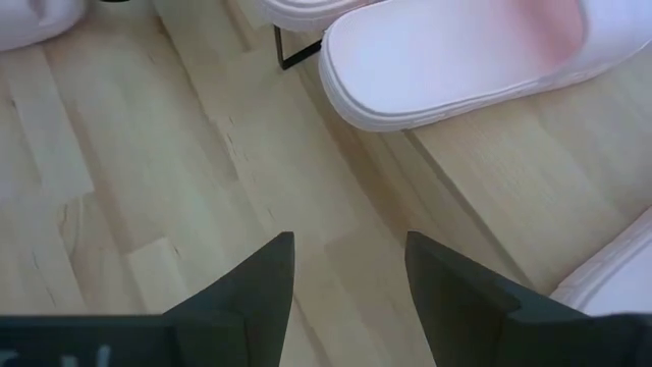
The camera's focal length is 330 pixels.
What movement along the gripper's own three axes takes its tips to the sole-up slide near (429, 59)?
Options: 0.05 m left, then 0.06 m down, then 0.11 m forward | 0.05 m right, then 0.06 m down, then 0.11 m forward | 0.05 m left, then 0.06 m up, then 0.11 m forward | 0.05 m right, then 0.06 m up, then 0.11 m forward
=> 0.05 m right, then 0.06 m up, then 0.11 m forward
